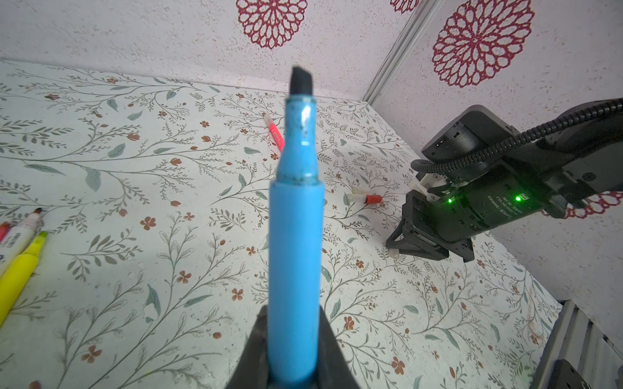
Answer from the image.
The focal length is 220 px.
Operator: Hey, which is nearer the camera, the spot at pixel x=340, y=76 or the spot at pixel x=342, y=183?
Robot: spot at pixel x=342, y=183
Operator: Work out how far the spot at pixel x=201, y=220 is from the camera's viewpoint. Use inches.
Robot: 11.6
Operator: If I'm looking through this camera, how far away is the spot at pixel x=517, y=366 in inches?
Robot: 13.1
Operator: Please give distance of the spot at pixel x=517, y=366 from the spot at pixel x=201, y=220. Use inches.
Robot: 20.3
